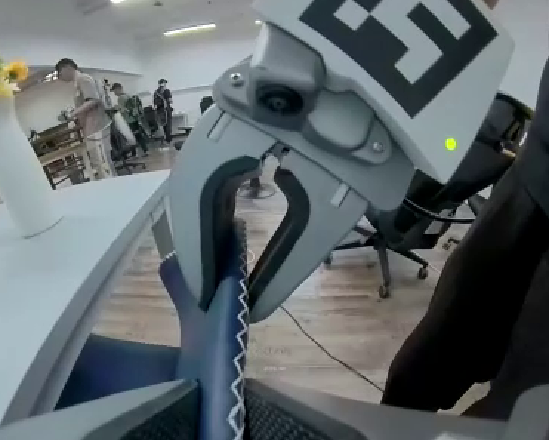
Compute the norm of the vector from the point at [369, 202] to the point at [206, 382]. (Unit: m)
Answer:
0.119
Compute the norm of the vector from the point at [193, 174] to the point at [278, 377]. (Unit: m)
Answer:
0.942
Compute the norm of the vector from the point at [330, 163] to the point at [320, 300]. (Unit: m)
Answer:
1.165
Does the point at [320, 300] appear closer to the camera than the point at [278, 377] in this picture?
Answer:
No.
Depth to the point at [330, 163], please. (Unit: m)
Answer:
0.113
